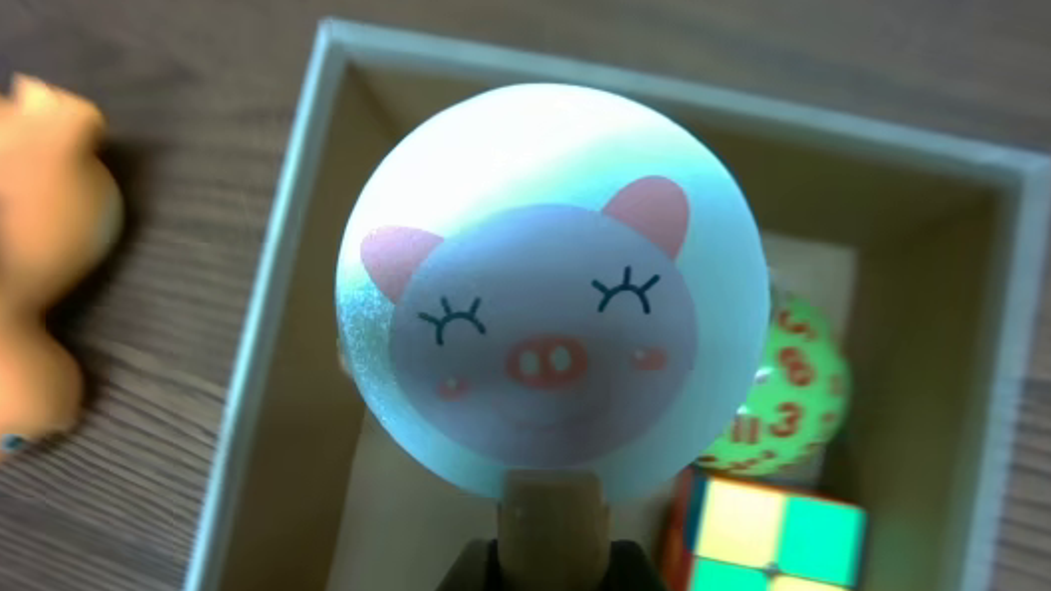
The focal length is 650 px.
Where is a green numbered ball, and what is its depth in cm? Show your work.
Pixel: (791, 412)
Edges: (754, 475), (825, 324)
Apparent span = sqrt((825 - 754)^2 + (475 - 324)^2) = 167 px
Actual span: about 5.2 cm
Depth = focal length * actual span / apparent span = 650 * 5.2 / 167 = 20.2 cm
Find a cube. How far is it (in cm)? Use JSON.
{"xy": [761, 552], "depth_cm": 19.9}
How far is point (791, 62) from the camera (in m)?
0.263
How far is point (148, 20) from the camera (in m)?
0.276
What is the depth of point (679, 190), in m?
0.076
